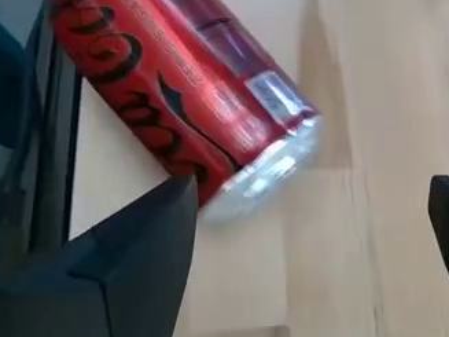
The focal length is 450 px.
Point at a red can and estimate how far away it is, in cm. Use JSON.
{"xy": [181, 72], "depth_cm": 17.1}
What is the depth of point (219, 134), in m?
0.166
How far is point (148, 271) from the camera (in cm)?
7.4
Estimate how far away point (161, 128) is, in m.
0.173
